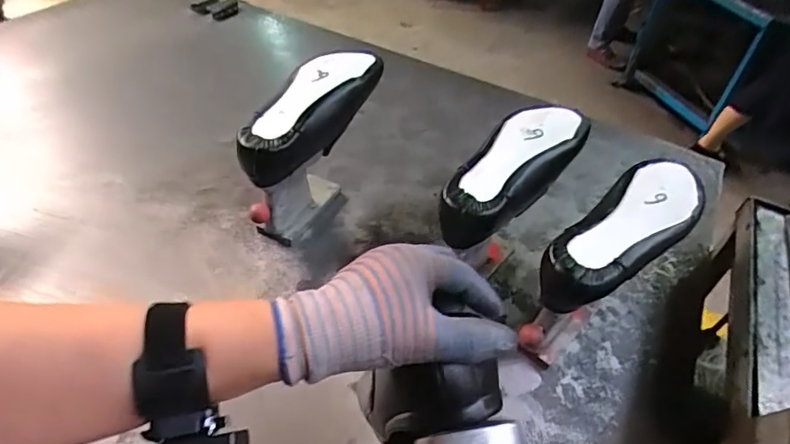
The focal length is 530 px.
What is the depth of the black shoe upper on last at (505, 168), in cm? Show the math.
Edges: (576, 110), (448, 245)
Real size ≈ 24.0 cm
Size in the image = √((576 - 448)² + (245 - 110)²) = 186 px
Depth = focal length × real size / size in the image = 530 × 24.0 / 186 = 68.4 cm
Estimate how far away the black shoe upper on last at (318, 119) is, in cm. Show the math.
Edges: (369, 51), (249, 180)
Real size ≈ 24.6 cm
Size in the image = √((369 - 249)² + (180 - 51)²) = 176 px
Depth = focal length × real size / size in the image = 530 × 24.6 / 176 = 74.1 cm
